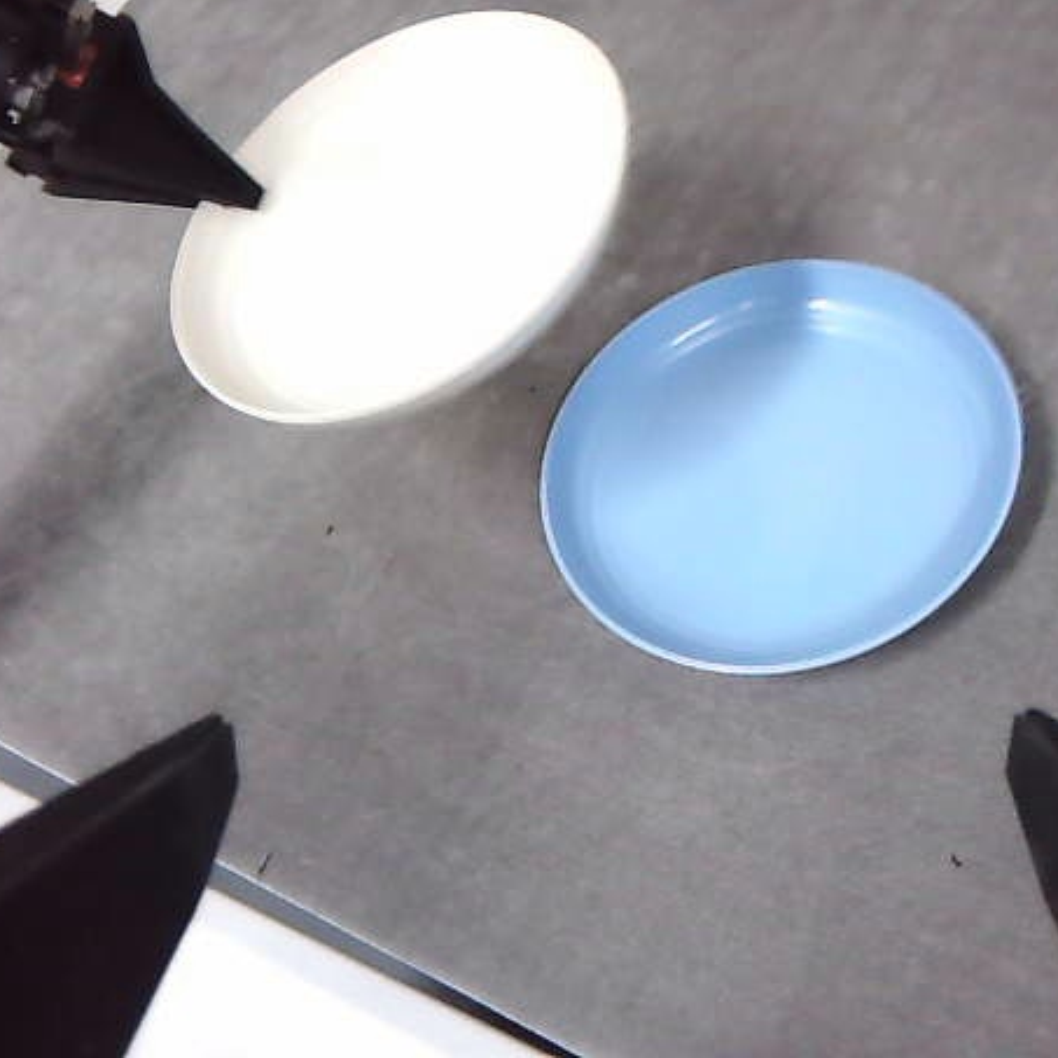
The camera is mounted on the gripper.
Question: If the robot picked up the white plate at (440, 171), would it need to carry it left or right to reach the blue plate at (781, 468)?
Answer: right

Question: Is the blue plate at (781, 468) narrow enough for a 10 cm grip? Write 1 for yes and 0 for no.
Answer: 0

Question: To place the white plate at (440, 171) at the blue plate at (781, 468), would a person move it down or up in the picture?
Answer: down

